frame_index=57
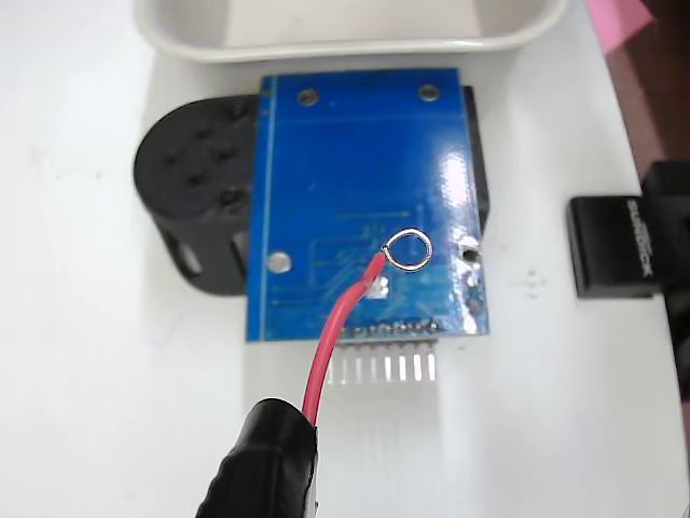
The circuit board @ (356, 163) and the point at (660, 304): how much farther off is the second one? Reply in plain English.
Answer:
5.2 centimetres farther.
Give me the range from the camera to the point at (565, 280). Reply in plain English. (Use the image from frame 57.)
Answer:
It's about 34.6 centimetres away.
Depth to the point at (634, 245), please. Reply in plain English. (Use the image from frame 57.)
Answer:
I'd say 33.4 centimetres.
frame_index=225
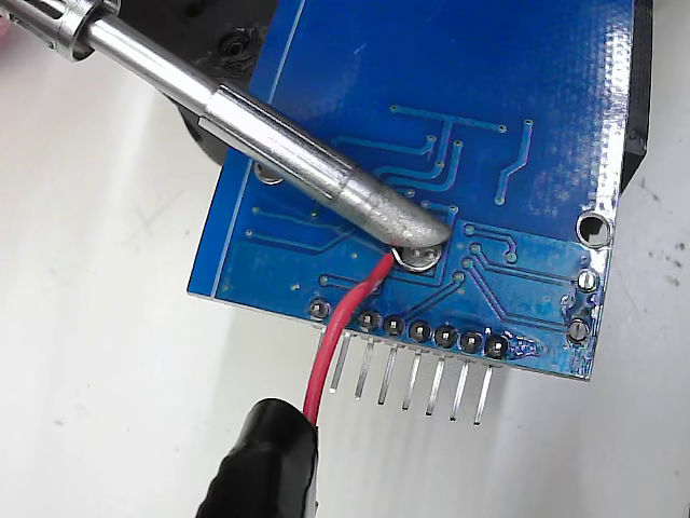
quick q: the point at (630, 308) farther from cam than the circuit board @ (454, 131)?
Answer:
Yes.
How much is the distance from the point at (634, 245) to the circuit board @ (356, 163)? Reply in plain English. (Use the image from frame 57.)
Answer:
14.4 centimetres or so.
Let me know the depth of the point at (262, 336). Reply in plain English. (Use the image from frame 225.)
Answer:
23.0 centimetres, roughly.
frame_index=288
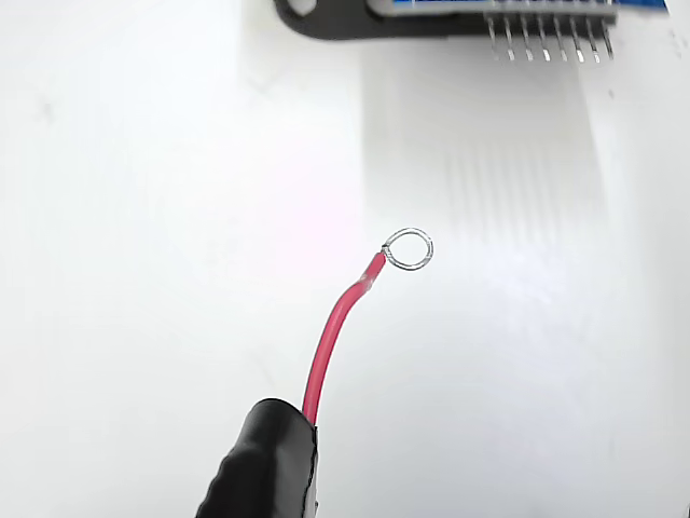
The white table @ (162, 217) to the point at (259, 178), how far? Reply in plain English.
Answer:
Close to 3.9 centimetres.
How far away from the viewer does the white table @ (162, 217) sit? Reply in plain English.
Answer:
I'd estimate 26.7 centimetres.
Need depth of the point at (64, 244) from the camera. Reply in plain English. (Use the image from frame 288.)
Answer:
It's 26.7 centimetres away.
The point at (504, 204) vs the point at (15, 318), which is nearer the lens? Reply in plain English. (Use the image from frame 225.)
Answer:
That would be the point at (504, 204).
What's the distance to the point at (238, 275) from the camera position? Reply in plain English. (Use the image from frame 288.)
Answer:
About 25.4 centimetres.
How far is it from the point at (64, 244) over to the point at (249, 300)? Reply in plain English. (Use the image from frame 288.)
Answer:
Around 8.2 centimetres, point to point.
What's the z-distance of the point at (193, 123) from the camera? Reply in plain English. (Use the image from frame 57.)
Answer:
The point at (193, 123) sits about 30.6 centimetres away.
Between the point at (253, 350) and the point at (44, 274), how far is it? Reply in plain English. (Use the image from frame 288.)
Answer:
approx 9.2 centimetres
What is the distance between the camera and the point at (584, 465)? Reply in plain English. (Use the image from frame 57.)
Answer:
About 30.5 centimetres.
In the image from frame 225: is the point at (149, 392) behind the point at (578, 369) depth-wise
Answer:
Yes.
